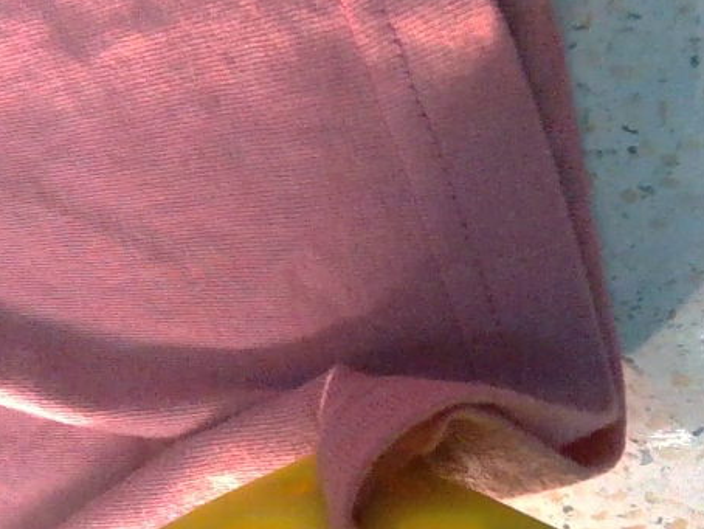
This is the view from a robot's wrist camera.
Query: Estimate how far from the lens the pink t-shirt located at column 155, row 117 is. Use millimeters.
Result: 105mm
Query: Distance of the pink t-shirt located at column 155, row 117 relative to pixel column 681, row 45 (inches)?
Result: 3.2in
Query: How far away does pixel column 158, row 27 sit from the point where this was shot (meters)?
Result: 0.099m
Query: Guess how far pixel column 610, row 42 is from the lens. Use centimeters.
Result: 8.0cm
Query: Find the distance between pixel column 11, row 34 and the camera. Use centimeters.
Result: 10.8cm
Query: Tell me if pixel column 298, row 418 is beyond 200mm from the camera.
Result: No
